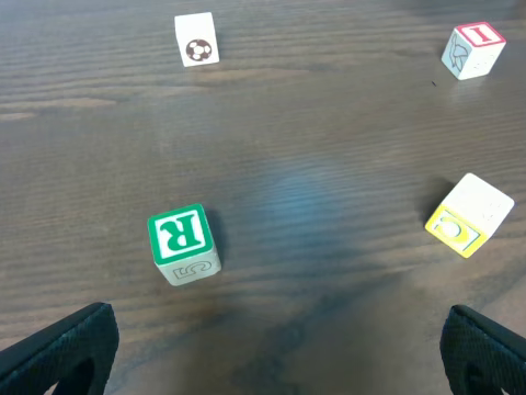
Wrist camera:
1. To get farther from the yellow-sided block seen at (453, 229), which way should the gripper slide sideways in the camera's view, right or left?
left
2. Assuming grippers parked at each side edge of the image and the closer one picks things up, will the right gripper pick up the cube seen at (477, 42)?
yes
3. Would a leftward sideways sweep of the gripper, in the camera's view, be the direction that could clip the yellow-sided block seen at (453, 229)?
no
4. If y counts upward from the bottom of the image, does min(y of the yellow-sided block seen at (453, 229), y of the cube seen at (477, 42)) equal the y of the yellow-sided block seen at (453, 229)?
yes
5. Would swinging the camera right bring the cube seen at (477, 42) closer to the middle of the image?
yes
